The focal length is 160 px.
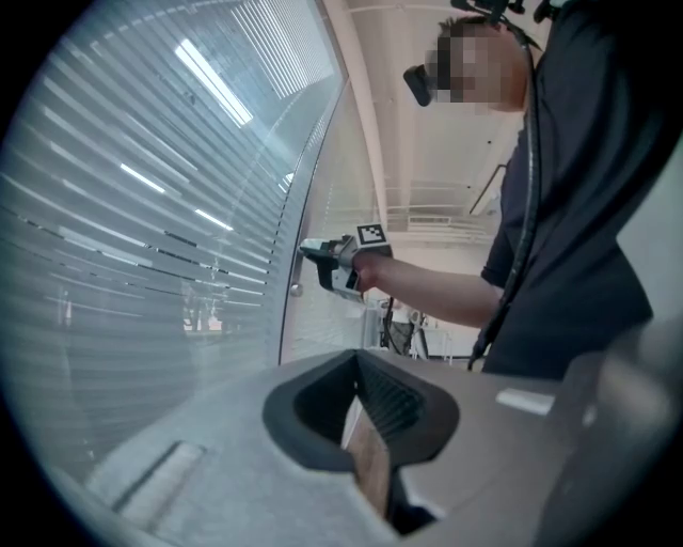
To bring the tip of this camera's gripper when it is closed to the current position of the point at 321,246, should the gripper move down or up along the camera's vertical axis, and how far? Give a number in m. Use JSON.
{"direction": "up", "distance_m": 0.105}

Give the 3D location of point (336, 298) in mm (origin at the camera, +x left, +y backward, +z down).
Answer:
(40, -702, 123)

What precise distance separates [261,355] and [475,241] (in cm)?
424.6

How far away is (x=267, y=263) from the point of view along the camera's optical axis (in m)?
0.313

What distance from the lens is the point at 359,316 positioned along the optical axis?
3.748ft

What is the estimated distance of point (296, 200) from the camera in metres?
0.389

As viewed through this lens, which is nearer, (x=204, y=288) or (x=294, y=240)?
(x=204, y=288)

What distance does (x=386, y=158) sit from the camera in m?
2.301

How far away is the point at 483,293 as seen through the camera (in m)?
0.229

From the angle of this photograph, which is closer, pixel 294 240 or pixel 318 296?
pixel 294 240

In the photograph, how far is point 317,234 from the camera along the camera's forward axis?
0.507m

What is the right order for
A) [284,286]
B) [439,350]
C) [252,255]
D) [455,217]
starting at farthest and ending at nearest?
[455,217]
[439,350]
[284,286]
[252,255]

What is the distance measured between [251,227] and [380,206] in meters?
2.166

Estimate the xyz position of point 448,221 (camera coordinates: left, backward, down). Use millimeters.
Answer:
(-2172, -3005, -1038)

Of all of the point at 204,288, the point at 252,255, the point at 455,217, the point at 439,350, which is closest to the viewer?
the point at 204,288

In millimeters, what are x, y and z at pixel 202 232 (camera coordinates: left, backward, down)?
(204, -182, -55)

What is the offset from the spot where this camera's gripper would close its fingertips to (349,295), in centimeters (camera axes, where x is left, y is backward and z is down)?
(0.1, -18.4, -0.8)

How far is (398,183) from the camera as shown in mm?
2733

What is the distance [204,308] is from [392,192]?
3440mm

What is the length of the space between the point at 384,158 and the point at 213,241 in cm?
290.4

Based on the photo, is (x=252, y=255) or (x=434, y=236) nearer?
(x=252, y=255)

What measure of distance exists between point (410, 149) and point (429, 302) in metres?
2.734

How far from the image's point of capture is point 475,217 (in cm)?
290.3

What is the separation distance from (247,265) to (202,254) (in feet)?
0.279

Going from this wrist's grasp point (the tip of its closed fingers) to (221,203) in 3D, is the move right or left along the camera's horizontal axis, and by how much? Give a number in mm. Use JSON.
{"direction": "left", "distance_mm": 202}

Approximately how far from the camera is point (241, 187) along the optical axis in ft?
0.775

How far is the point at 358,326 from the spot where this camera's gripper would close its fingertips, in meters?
1.084
